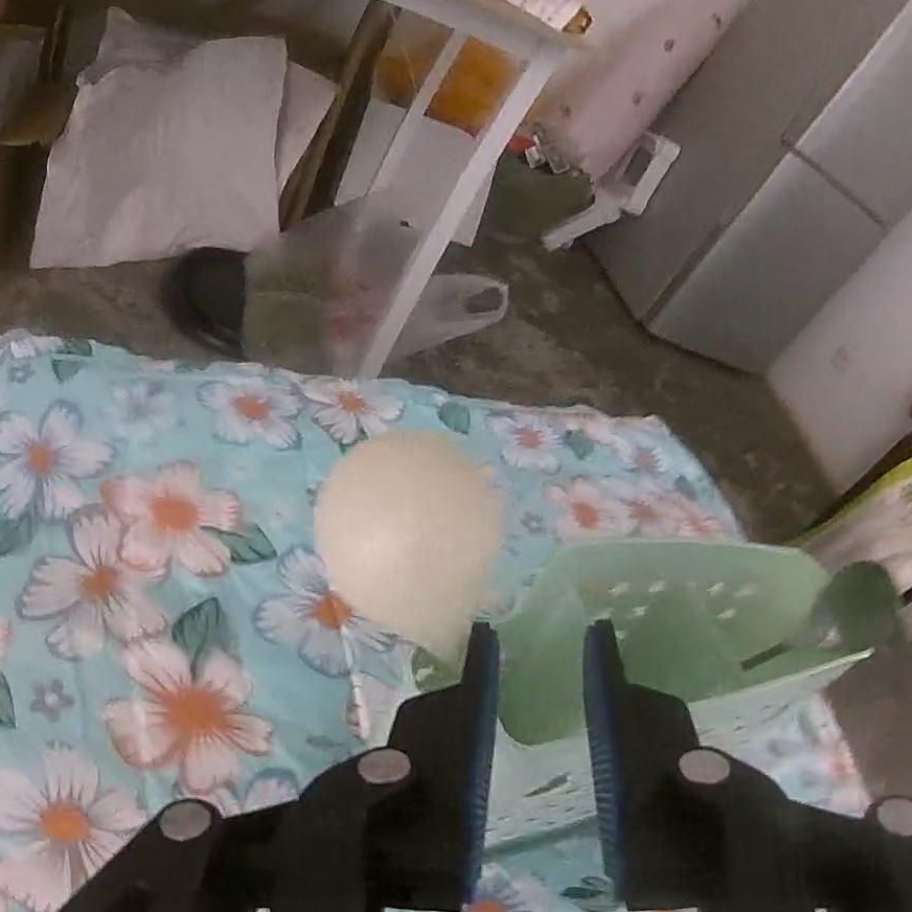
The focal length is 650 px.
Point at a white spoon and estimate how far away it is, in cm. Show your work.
Location: (408, 537)
Edges: (315, 503), (493, 573)
Apparent span = √((493 - 315)² + (573 - 503)²) = 191 px
True span ≈ 5.3 cm
Depth = focal length × true span / apparent span = 650 × 5.3 / 191 = 18.0 cm
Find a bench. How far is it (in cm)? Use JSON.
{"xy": [91, 584], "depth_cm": 22.5}
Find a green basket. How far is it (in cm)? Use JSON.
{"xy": [667, 625], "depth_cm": 24.2}
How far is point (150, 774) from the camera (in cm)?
19.4
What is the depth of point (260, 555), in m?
0.284
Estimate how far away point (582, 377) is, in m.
1.571
